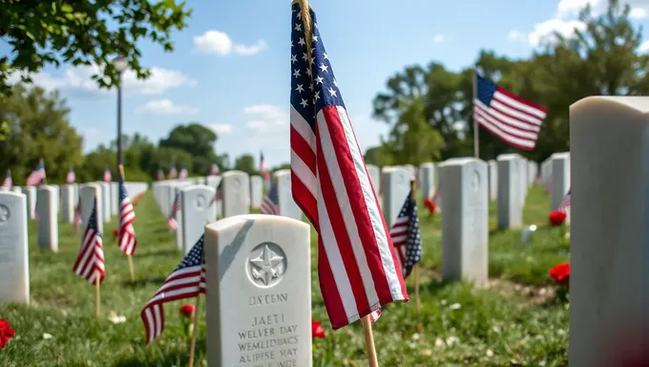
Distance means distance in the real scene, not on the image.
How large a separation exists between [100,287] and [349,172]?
6.34m

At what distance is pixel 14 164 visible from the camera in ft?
114

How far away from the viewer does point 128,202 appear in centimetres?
762

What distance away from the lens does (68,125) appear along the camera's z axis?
3816cm

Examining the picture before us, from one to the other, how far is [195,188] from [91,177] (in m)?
41.5

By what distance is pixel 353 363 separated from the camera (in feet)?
16.4

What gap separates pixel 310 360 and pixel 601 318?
2022mm

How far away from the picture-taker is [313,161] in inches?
131

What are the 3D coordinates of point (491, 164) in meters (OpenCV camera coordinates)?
(5.74, -0.64, 19.98)

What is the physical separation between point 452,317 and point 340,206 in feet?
11.9

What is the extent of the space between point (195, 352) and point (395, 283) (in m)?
2.73

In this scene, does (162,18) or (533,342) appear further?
(162,18)

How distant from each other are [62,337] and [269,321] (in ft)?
8.32

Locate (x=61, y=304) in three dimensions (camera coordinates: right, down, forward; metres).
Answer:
(-3.41, 1.56, 7.52)

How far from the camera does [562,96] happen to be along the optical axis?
34938 mm

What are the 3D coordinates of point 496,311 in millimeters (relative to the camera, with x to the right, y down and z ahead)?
(1893, 1400, 6375)

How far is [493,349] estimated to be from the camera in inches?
216

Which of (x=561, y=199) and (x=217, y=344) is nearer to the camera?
(x=217, y=344)

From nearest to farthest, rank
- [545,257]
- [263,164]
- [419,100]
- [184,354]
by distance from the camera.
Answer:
[184,354]
[545,257]
[263,164]
[419,100]

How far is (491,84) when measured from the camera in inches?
390

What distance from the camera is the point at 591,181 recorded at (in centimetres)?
348

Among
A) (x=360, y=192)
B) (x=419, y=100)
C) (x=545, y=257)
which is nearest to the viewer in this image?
(x=360, y=192)

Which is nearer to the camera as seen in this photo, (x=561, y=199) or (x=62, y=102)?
(x=561, y=199)
